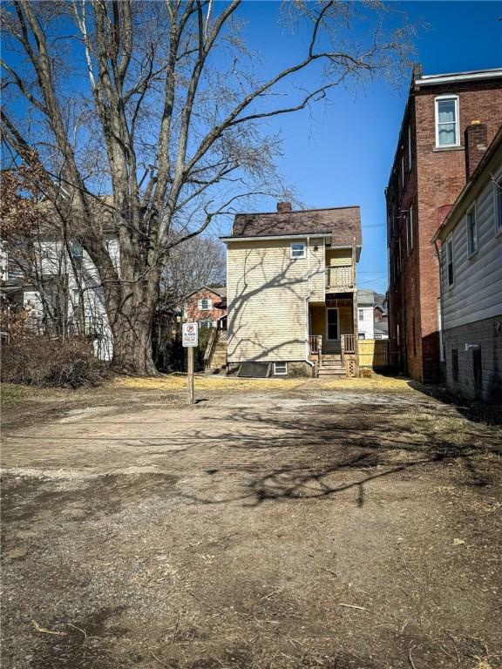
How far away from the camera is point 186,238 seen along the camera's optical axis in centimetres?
2038

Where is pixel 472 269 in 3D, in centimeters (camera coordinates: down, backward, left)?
(-142, -1098, -486)

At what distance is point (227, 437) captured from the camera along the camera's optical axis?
7.02 meters

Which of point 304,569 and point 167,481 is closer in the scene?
point 304,569

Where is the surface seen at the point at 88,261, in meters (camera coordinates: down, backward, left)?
(-3.83, -26.33, 8.55)

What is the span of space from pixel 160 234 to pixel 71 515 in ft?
55.4

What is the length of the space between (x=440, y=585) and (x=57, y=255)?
2067 cm

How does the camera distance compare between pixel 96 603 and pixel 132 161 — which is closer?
pixel 96 603

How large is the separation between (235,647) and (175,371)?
23522mm

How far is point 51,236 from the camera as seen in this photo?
20.5m

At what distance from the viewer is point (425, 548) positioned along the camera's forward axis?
308cm

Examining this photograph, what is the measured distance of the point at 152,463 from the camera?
5.48m

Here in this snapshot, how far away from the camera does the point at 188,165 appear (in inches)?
793

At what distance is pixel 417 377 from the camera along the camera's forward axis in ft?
62.0

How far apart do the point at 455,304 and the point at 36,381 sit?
1161 centimetres

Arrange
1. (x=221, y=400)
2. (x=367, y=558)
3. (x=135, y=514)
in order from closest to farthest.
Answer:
1. (x=367, y=558)
2. (x=135, y=514)
3. (x=221, y=400)

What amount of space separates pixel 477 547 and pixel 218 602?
1.64m

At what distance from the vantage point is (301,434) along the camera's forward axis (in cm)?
720

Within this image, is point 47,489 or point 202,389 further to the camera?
point 202,389

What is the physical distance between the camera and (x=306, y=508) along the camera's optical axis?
387cm

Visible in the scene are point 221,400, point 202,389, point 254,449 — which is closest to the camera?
point 254,449

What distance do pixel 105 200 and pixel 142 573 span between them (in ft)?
68.2

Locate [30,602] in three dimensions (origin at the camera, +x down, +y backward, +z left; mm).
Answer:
(1356, -2533, 1118)
